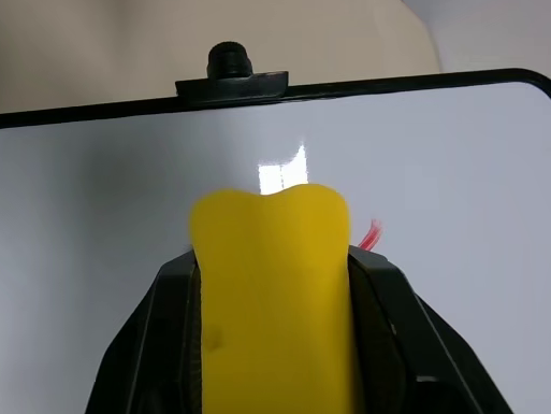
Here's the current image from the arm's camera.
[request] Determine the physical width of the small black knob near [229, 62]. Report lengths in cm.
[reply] 1
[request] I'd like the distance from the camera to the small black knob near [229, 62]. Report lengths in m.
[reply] 0.11
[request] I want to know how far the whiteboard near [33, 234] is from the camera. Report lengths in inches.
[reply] 4
